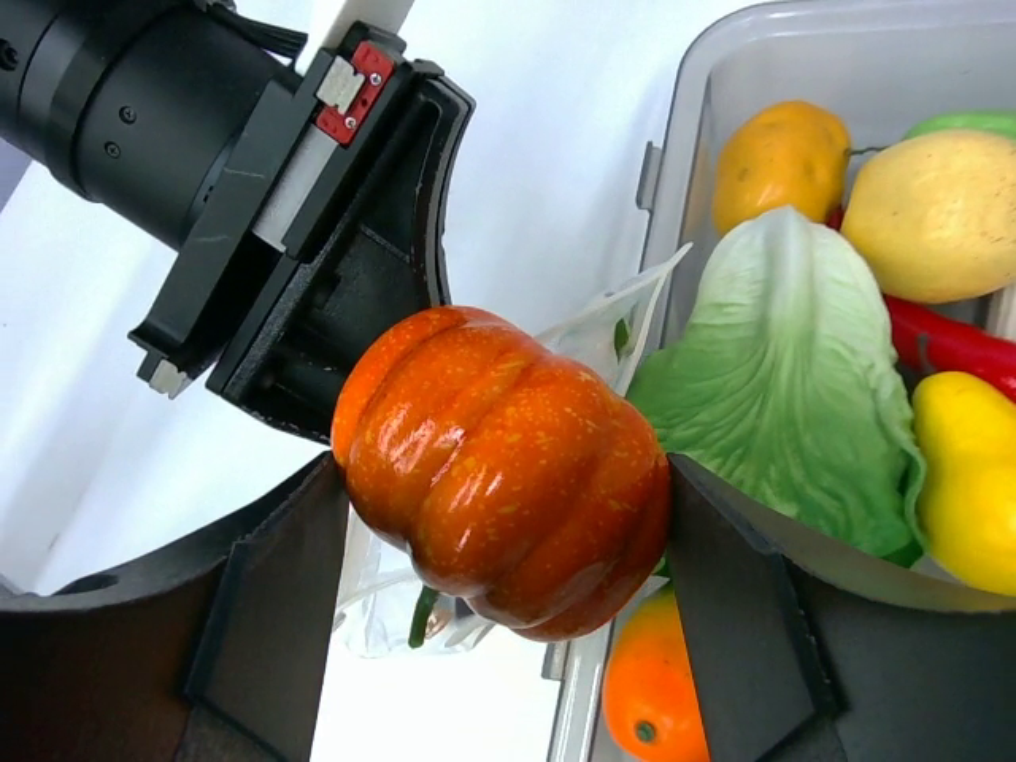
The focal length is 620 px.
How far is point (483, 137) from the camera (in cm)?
44.8
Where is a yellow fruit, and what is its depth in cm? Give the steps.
Position in the image: (929, 218)
Edge pixels: (928, 134), (928, 302)
Apparent span = 302 - 134 = 168 px
Real span: about 7.2 cm
Depth = focal length * real span / apparent span = 620 * 7.2 / 168 = 26.6 cm
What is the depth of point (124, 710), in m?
0.06
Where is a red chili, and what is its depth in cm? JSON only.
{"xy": [932, 342], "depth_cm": 27.4}
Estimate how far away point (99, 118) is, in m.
0.14
